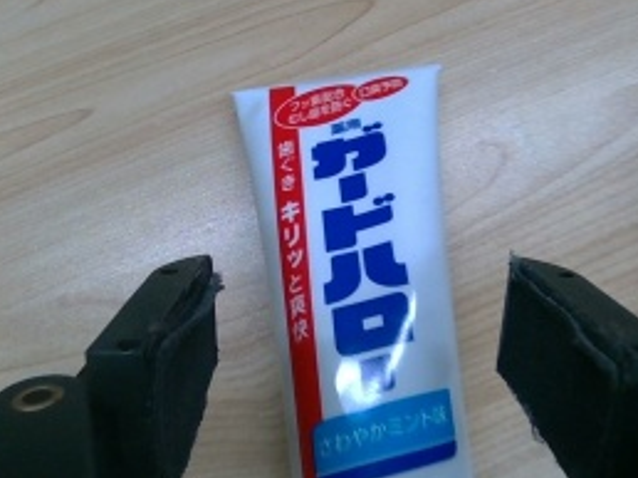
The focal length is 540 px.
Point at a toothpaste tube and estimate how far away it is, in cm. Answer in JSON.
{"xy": [340, 134], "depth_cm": 14.3}
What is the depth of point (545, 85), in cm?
16.5
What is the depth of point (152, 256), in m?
0.160
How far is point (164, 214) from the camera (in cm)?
16.3
